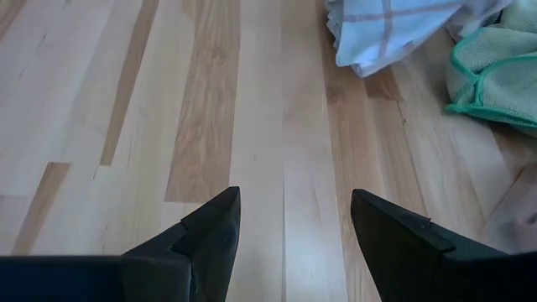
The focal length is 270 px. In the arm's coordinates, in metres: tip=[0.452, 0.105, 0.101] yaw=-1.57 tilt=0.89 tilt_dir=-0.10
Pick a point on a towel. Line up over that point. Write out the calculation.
Towel: pixel (379, 28)
Spot straight below the gripper: (268, 248)
Error right in the image ~ 0.093 m
Error up in the image ~ 0.184 m
Image right, in the arm's axes = (cos(yaw), sin(yaw)) = (cos(-1.57), sin(-1.57)) = (0.001, -1.000)
Image up, in the arm's axes = (-sin(yaw), cos(yaw)) = (1.000, 0.001)
Move = error right * image right + error up * image up = 0.093 * (0.001, -1.000) + 0.184 * (1.000, 0.001) = (0.184, -0.093) m
Target = tip + move = (0.452, 0.105) + (0.184, -0.093) = (0.636, 0.012) m
Distance to move = sqrt(0.184**2 + (-0.093)**2) = 0.206 m
Already lined up (within 0.02 m)? 0.206 >= 0.02, so no
